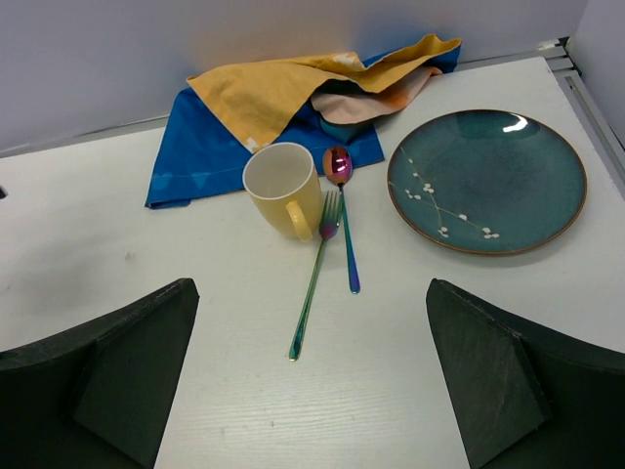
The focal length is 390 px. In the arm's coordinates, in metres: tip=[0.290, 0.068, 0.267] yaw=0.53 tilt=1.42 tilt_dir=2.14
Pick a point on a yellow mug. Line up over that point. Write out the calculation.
Yellow mug: pixel (280, 180)
Going straight down, the gripper lands at: (372, 399)
Offset right in the picture ≈ -0.084 m
Offset up in the picture ≈ 0.236 m
Picture right, in the arm's axes = (cos(yaw), sin(yaw)) = (cos(0.53), sin(0.53)) = (0.863, 0.506)
Picture up, in the arm's axes = (-sin(yaw), cos(yaw)) = (-0.506, 0.863)
Move = offset right · picture right + offset up · picture up = -0.084 · (0.863, 0.506) + 0.236 · (-0.506, 0.863) = (-0.192, 0.161) m
Goal = tip + move = (0.290, 0.068) + (-0.192, 0.161) = (0.098, 0.229) m
Distance to move = √((-0.192)² + 0.161²) = 0.251 m
Lined up already (within 0.02 m)? 0.251 ≥ 0.02, so no
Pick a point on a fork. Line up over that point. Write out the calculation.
Fork: pixel (330, 217)
Going straight down, the gripper lands at: (372, 399)
Offset right in the picture ≈ -0.035 m
Offset up in the picture ≈ 0.213 m
Picture right, in the arm's axes = (cos(yaw), sin(yaw)) = (cos(0.53), sin(0.53)) = (0.863, 0.506)
Picture up, in the arm's axes = (-sin(yaw), cos(yaw)) = (-0.506, 0.863)
Move = offset right · picture right + offset up · picture up = -0.035 · (0.863, 0.506) + 0.213 · (-0.506, 0.863) = (-0.138, 0.166) m
Goal = tip + move = (0.290, 0.068) + (-0.138, 0.166) = (0.152, 0.234) m
Distance to move = √((-0.138)² + 0.166²) = 0.216 m
Lined up already (within 0.02 m)? 0.216 ≥ 0.02, so no
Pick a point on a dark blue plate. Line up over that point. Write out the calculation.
Dark blue plate: pixel (484, 181)
Going straight down, the gripper lands at: (372, 399)
Offset right in the picture ≈ 0.154 m
Offset up in the picture ≈ 0.237 m
Picture right, in the arm's axes = (cos(yaw), sin(yaw)) = (cos(0.53), sin(0.53)) = (0.863, 0.506)
Picture up, in the arm's axes = (-sin(yaw), cos(yaw)) = (-0.506, 0.863)
Move = offset right · picture right + offset up · picture up = 0.154 · (0.863, 0.506) + 0.237 · (-0.506, 0.863) = (0.013, 0.282) m
Goal = tip + move = (0.290, 0.068) + (0.013, 0.282) = (0.303, 0.350) m
Distance to move = √(0.013² + 0.282²) = 0.282 m
Lined up already (within 0.02 m)? 0.282 ≥ 0.02, so no
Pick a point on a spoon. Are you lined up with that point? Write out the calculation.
Spoon: pixel (337, 160)
Going straight down, the gripper lands at: (372, 399)
Offset right in the picture ≈ -0.021 m
Offset up in the picture ≈ 0.289 m
Picture right, in the arm's axes = (cos(yaw), sin(yaw)) = (cos(0.53), sin(0.53)) = (0.863, 0.506)
Picture up, in the arm's axes = (-sin(yaw), cos(yaw)) = (-0.506, 0.863)
Move = offset right · picture right + offset up · picture up = -0.021 · (0.863, 0.506) + 0.289 · (-0.506, 0.863) = (-0.164, 0.239) m
Goal = tip + move = (0.290, 0.068) + (-0.164, 0.239) = (0.126, 0.307) m
Distance to move = √((-0.164)² + 0.239²) = 0.290 m
Lined up (within 0.02 m)? 0.290 ≥ 0.02, so no
